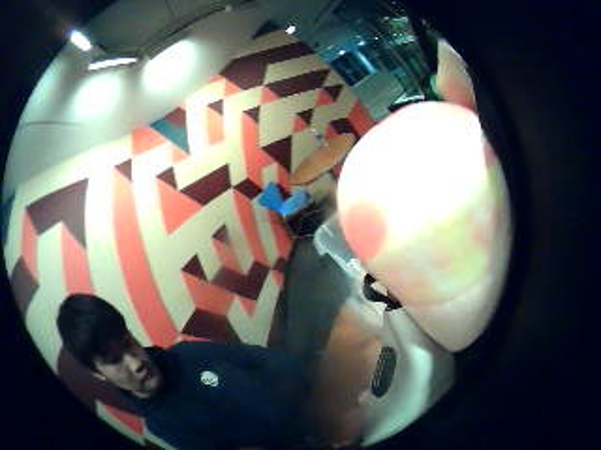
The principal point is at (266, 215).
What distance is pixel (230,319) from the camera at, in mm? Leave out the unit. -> 1126
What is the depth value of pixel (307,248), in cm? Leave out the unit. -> 217.4
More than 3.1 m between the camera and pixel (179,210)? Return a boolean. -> false
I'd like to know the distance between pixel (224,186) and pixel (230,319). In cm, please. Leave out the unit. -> 156.4
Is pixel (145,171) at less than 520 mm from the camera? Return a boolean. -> false
